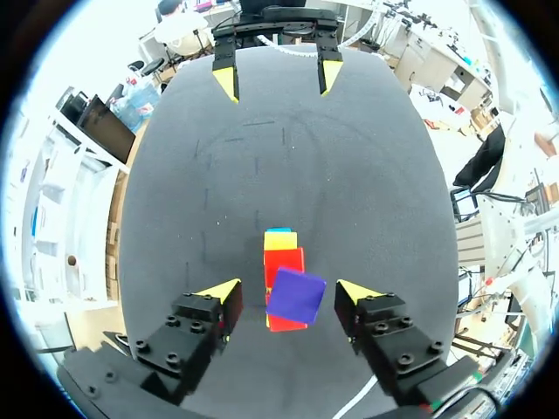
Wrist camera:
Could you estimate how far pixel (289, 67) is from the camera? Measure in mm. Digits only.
358
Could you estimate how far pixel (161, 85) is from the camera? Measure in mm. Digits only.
1379
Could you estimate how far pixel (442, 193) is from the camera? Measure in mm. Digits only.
276
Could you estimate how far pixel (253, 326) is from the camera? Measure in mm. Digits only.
227
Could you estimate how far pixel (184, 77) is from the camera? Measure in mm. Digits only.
370
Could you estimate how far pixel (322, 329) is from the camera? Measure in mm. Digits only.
225
